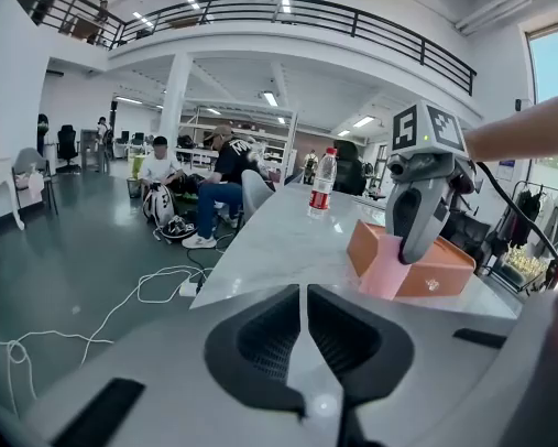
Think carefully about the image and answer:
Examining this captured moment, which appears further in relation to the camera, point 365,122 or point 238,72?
point 365,122

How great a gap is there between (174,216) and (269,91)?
337.3cm

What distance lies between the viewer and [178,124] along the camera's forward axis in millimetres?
2402

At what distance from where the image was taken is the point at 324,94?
3.077m

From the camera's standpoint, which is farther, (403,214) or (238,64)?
(238,64)

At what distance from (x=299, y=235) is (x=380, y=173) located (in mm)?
4866

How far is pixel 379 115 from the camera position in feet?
10.451

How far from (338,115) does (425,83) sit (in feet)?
8.612

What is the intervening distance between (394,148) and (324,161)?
31.1 centimetres

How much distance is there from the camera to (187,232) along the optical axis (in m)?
1.538

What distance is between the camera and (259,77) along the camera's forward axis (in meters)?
2.932

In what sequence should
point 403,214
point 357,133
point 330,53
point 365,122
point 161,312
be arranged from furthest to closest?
point 357,133 → point 365,122 → point 330,53 → point 161,312 → point 403,214

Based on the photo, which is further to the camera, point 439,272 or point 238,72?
point 238,72

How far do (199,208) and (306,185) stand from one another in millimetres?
927

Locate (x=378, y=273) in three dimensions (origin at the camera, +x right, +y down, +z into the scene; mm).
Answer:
(111, 60, 167)

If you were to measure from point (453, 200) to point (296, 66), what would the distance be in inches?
139.17

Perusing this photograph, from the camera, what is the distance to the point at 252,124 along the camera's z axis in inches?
163.37

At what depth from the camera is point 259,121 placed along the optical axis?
4082mm

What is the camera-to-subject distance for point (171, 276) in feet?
3.657

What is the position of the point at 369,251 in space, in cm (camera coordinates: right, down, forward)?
(15.7, 5.2, 26.6)

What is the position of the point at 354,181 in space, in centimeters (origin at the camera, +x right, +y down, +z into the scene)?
(66.1, -36.6, 132.3)

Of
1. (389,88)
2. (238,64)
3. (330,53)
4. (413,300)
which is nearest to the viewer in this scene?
(413,300)

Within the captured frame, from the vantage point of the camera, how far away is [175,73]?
1.902m
